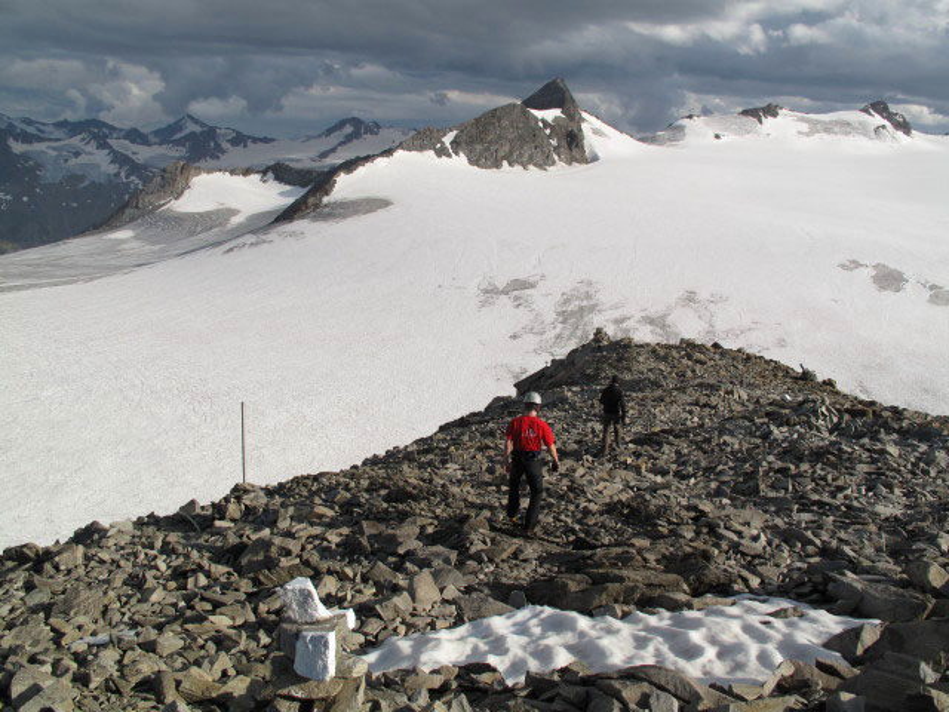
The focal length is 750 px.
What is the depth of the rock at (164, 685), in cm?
504.3
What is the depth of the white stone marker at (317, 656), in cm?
475.8
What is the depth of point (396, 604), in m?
6.699
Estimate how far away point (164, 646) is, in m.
5.746
